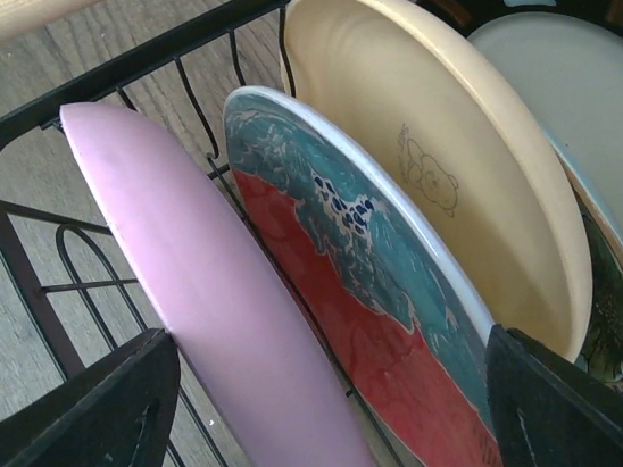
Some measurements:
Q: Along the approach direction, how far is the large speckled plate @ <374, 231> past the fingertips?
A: 8.2 cm
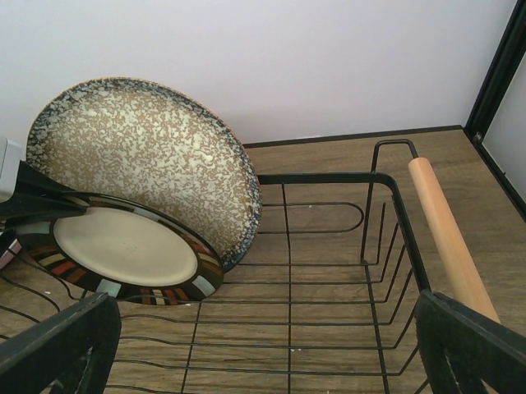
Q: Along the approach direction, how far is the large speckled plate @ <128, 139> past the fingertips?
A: 26.5 cm
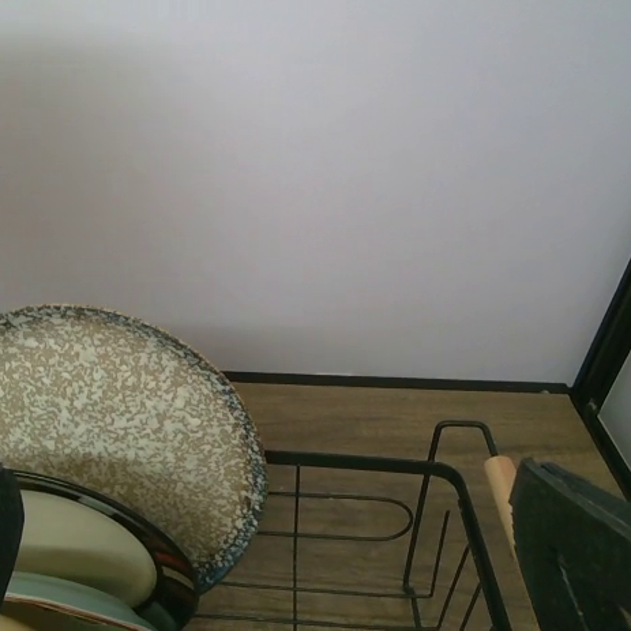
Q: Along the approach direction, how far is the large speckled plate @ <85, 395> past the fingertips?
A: 24.9 cm
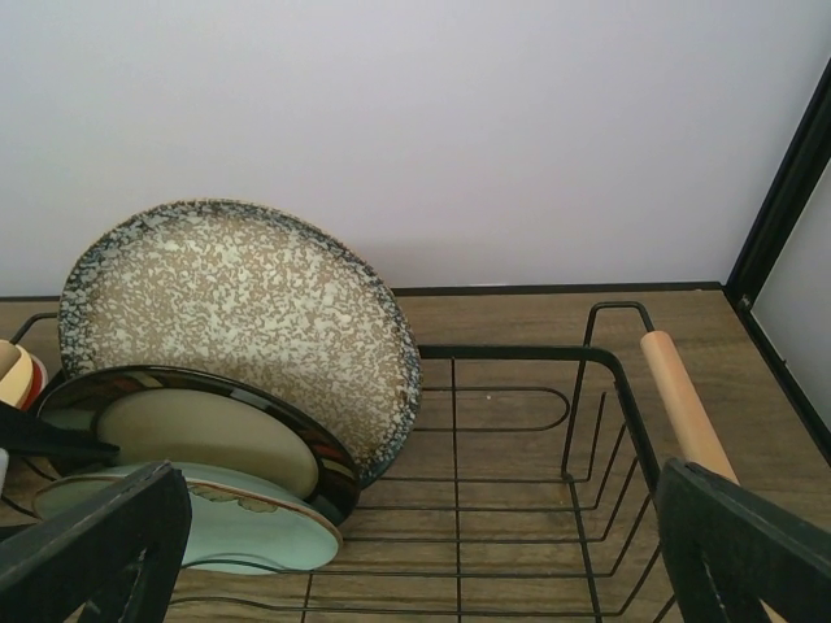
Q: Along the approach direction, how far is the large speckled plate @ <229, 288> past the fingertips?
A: 25.9 cm
